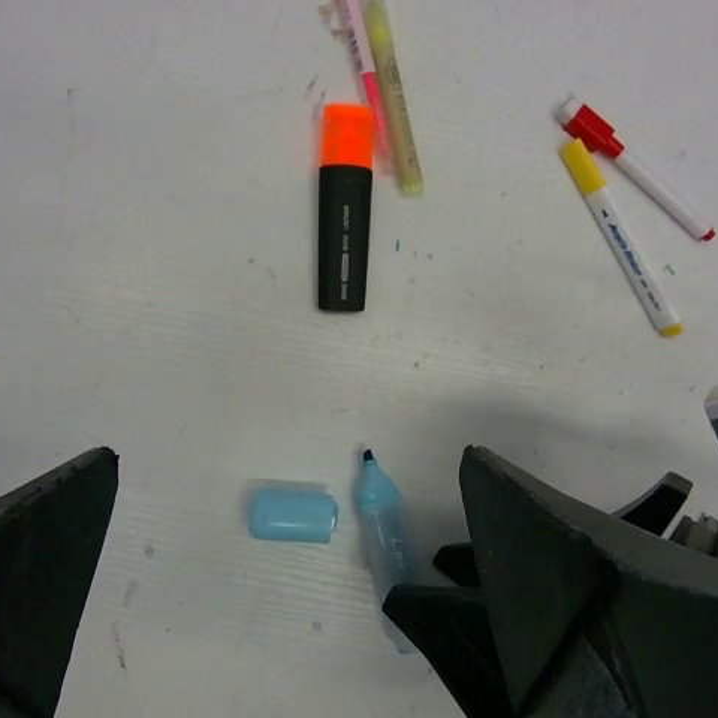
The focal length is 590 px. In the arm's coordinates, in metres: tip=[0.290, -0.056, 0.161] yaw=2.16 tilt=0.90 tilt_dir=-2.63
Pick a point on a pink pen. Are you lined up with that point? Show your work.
Pink pen: pixel (359, 45)
Where the gripper would land if it went straight down: (276, 427)
Error right in the image ≈ 0.041 m
Error up in the image ≈ 0.202 m
Image right, in the arm's axes = (cos(yaw), sin(yaw)) = (cos(2.16), sin(2.16)) = (-0.556, 0.831)
Image up, in the arm's axes = (-sin(yaw), cos(yaw)) = (-0.831, -0.556)
Move = error right × image right + error up × image up = 0.041 × (-0.556, 0.831) + 0.202 × (-0.831, -0.556) = (-0.191, -0.078) m
Goal = tip + move = (0.290, -0.056) + (-0.191, -0.078) = (0.099, -0.134) m
Distance to move = √((-0.191)² + (-0.078)²) = 0.206 m
Lined up (within 0.02 m)? 0.206 ≥ 0.02, so no
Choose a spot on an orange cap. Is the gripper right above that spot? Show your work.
Orange cap: pixel (346, 123)
Where the gripper would land if it went straight down: (276, 427)
Error right in the image ≈ 0.033 m
Error up in the image ≈ 0.154 m
Image right, in the arm's axes = (cos(yaw), sin(yaw)) = (cos(2.16), sin(2.16)) = (-0.556, 0.831)
Image up, in the arm's axes = (-sin(yaw), cos(yaw)) = (-0.831, -0.556)
Move = error right × image right + error up × image up = 0.033 × (-0.556, 0.831) + 0.154 × (-0.831, -0.556) = (-0.146, -0.058) m
Goal = tip + move = (0.290, -0.056) + (-0.146, -0.058) = (0.144, -0.114) m
Distance to move = √((-0.146)² + (-0.058)²) = 0.157 m
Lined up (within 0.02 m)? 0.157 ≥ 0.02, so no
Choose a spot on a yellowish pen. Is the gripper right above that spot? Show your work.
Yellowish pen: pixel (413, 183)
Where the gripper would land if it went straight down: (276, 427)
Error right in the image ≈ 0.070 m
Error up in the image ≈ 0.129 m
Image right, in the arm's axes = (cos(yaw), sin(yaw)) = (cos(2.16), sin(2.16)) = (-0.556, 0.831)
Image up, in the arm's axes = (-sin(yaw), cos(yaw)) = (-0.831, -0.556)
Move = error right × image right + error up × image up = 0.070 × (-0.556, 0.831) + 0.129 × (-0.831, -0.556) = (-0.146, -0.014) m
Goal = tip + move = (0.290, -0.056) + (-0.146, -0.014) = (0.144, -0.070) m
Distance to move = √((-0.146)² + (-0.014)²) = 0.147 m
Lined up (within 0.02 m)? 0.147 ≥ 0.02, so no
